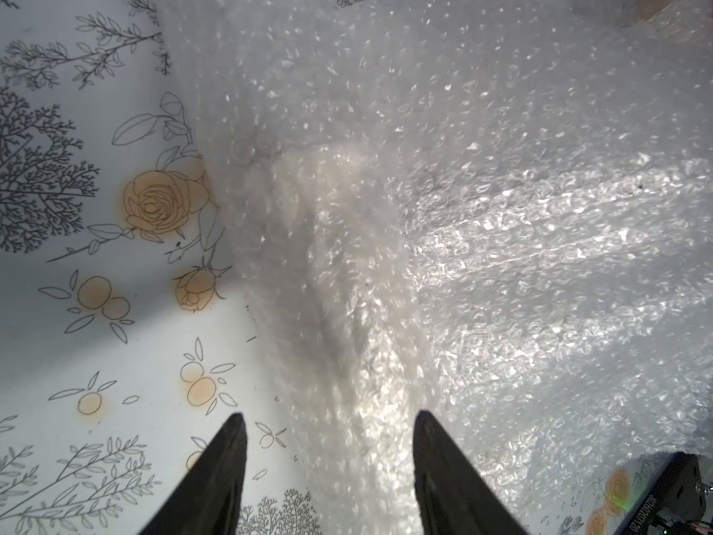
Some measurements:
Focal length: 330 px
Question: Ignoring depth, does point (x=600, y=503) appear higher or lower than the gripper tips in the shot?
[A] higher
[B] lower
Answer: B

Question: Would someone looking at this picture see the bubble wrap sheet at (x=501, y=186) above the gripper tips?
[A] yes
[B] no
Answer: A

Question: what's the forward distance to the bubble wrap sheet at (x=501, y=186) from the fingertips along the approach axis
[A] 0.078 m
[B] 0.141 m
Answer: A

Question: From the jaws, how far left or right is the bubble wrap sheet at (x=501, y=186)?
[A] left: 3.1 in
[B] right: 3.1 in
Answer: B

